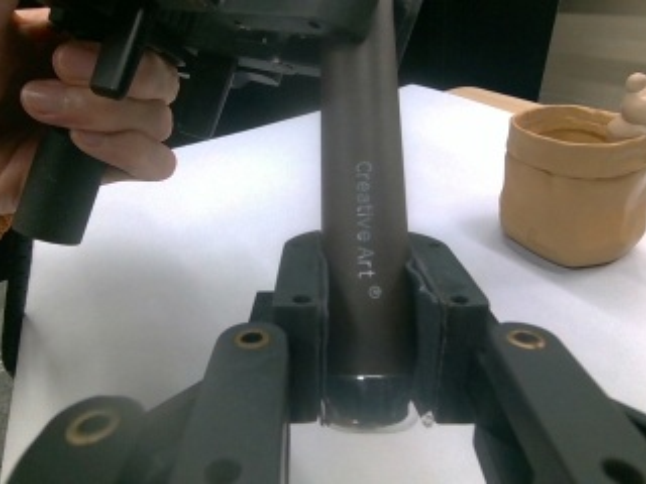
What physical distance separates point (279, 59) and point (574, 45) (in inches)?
66.18

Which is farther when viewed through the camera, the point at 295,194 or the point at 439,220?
the point at 295,194

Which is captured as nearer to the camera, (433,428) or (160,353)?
(433,428)

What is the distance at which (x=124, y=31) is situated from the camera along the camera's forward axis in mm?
122

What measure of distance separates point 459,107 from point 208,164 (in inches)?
12.05

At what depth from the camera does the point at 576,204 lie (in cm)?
24.4

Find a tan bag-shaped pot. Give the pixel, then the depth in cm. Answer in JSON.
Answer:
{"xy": [578, 186], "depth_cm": 24.0}

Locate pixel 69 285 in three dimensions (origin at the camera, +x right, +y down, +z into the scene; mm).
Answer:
(-183, 31, 314)

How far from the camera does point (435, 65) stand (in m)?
1.177

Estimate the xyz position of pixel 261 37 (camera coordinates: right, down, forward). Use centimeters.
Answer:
(-1.9, -6.3, 13.4)

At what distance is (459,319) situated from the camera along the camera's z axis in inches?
2.93

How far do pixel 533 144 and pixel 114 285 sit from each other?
28.8cm

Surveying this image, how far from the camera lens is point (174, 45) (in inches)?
6.01

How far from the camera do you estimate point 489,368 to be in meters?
0.069

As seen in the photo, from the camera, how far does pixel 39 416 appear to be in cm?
22.0

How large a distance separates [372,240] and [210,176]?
382mm

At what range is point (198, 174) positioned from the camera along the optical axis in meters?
0.454

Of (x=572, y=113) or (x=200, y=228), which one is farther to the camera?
(x=200, y=228)
